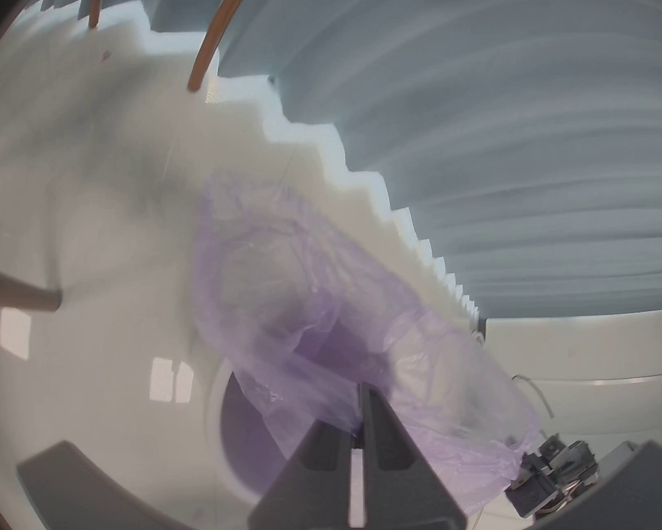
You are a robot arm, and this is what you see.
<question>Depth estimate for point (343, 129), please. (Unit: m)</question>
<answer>About 0.494 metres from the camera.</answer>
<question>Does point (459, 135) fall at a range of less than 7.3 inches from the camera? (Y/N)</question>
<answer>N.</answer>
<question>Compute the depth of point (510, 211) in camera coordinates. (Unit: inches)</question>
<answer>Estimated at 20.7 inches.</answer>
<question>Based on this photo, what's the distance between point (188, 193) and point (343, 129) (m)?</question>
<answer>Estimated: 0.395 metres.</answer>
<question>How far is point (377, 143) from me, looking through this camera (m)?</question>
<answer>About 0.460 metres.</answer>
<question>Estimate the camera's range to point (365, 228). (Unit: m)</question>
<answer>0.624 metres.</answer>
